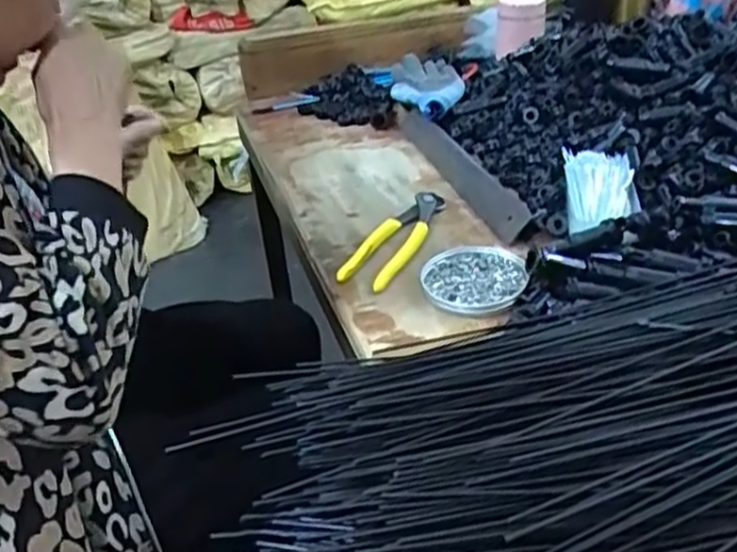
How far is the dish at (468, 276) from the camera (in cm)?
63.7
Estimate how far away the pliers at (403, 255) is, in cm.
70.2
